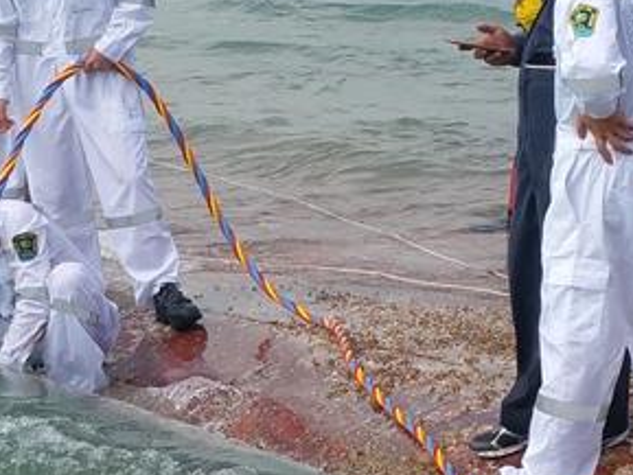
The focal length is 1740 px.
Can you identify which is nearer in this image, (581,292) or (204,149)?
(581,292)

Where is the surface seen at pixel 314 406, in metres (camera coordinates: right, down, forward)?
(-0.01, 0.66, 6.81)

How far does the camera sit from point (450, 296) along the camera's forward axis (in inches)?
339

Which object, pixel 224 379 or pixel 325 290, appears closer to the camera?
pixel 224 379

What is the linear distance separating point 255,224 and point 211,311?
119 inches

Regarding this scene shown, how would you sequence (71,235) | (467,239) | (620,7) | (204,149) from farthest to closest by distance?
(204,149) > (467,239) > (71,235) > (620,7)

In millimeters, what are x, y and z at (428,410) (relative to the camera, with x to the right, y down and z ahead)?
(420, 650, 6523)

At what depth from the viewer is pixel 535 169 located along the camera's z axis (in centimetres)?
552

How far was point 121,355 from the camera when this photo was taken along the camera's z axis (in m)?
7.57

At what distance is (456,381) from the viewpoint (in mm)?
6749

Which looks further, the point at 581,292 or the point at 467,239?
the point at 467,239

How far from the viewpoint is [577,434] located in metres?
5.07

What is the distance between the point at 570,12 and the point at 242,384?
9.41ft

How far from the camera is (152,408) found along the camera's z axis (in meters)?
7.10

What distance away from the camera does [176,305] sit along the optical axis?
766 cm

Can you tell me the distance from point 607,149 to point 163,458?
8.01 ft

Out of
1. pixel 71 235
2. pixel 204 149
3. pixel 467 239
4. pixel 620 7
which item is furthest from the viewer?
pixel 204 149

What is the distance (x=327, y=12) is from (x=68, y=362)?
43.7 ft

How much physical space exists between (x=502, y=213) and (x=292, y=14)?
8848 millimetres

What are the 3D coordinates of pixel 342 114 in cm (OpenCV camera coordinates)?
(23, -108, 1529)

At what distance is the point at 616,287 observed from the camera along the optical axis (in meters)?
4.98

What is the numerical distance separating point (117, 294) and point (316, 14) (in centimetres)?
1183

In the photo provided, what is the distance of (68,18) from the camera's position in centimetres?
778
